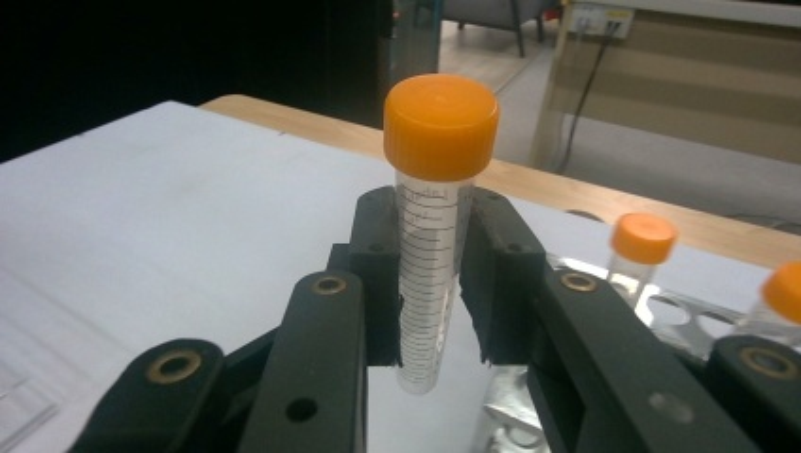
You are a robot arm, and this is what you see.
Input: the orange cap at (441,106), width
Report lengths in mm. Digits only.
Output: 18
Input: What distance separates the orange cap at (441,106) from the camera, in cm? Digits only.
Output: 6.6
